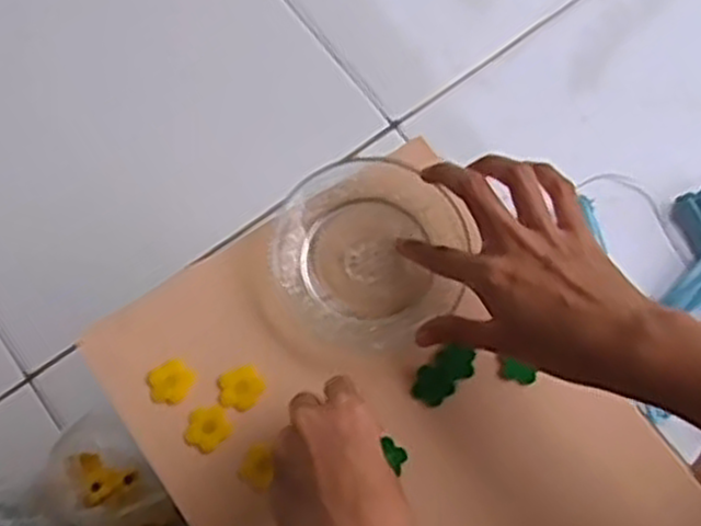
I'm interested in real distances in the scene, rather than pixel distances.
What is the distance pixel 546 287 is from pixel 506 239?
0.112 feet

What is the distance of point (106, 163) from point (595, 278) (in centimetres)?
53.3

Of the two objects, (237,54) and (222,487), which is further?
(237,54)

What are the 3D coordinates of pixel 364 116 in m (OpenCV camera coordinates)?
(0.013, -0.136, 0.799)

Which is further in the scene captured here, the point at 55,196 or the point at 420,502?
the point at 55,196

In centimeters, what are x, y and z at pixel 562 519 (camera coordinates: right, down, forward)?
(11.5, 13.9, 46.6)

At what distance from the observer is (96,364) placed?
1.609 ft

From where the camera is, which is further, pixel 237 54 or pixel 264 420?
pixel 237 54

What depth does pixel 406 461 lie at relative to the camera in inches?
18.75

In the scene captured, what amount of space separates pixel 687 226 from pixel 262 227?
1.412 feet

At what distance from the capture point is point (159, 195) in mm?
810

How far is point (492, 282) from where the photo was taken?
0.426 metres

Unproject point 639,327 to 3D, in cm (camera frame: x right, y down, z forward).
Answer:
(13.0, 2.9, 39.0)

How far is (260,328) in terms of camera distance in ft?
1.627

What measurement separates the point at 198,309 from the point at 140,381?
0.052 m

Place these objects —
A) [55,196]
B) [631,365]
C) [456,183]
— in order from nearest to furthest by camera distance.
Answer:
1. [631,365]
2. [456,183]
3. [55,196]

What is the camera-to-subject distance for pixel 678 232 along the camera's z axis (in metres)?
0.767

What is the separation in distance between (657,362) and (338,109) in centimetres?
48.5

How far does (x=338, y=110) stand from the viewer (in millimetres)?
800

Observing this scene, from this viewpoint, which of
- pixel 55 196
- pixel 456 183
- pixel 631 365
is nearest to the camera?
pixel 631 365

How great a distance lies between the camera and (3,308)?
751 mm

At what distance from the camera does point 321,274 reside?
1.655 ft

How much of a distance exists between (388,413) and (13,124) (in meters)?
0.504
